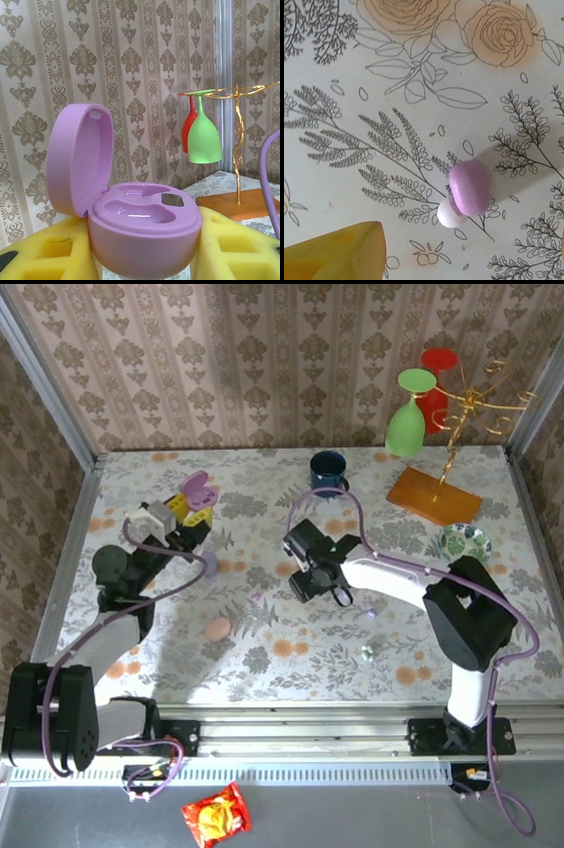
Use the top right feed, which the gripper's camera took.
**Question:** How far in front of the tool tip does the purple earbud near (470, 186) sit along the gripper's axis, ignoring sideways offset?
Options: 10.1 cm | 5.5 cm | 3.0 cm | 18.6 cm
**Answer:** 3.0 cm

